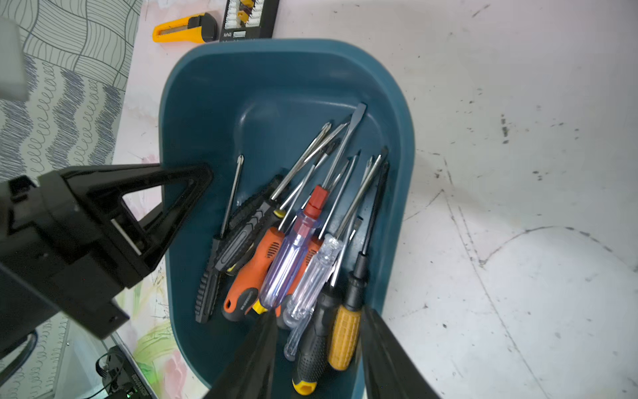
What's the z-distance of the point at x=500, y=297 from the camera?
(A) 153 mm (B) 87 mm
A
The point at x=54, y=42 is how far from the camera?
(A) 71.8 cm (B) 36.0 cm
B
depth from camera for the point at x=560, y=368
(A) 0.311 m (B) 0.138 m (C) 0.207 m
B
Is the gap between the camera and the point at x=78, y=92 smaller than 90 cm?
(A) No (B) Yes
B
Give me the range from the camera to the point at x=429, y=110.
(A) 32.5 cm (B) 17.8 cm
B
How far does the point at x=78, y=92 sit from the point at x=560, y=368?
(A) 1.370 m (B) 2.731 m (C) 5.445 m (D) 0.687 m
D
